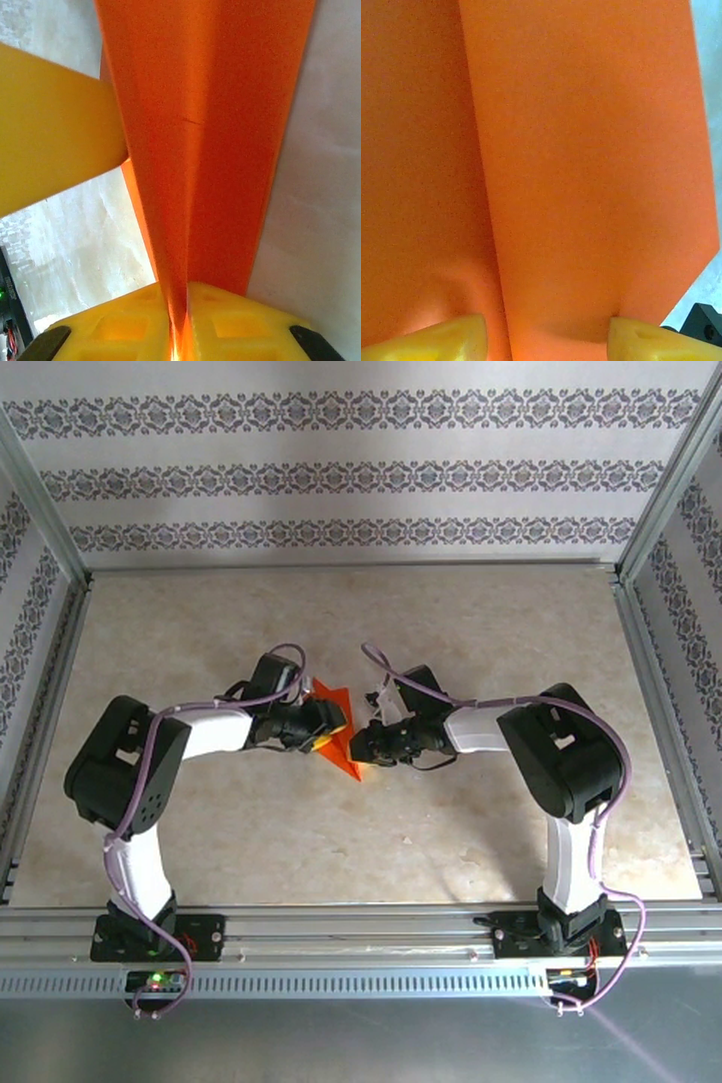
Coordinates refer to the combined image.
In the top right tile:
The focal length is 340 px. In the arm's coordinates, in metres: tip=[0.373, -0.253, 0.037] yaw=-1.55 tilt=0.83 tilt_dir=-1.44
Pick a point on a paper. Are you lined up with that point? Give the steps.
Paper: at (576, 171)
Where the gripper would land, going straight down: (547, 332)
Gap right in the image ≈ 0.007 m
Gap up in the image ≈ 0.045 m
Image right, in the arm's axes = (cos(yaw), sin(yaw)) = (cos(-1.55), sin(-1.55)) = (0.021, -1.000)
Image up, in the arm's axes = (-sin(yaw), cos(yaw)) = (1.000, 0.021)
Move = gap right * image right + gap up * image up = 0.007 * (0.021, -1.000) + 0.045 * (1.000, 0.021) = (0.045, -0.006) m
Target = tip + move = (0.373, -0.253) + (0.045, -0.006) = (0.418, -0.259) m
Distance to move = sqrt(0.045^2 + (-0.006)^2) = 0.045 m
Lined up (within 0.02 m)? 0.045 >= 0.02, so no
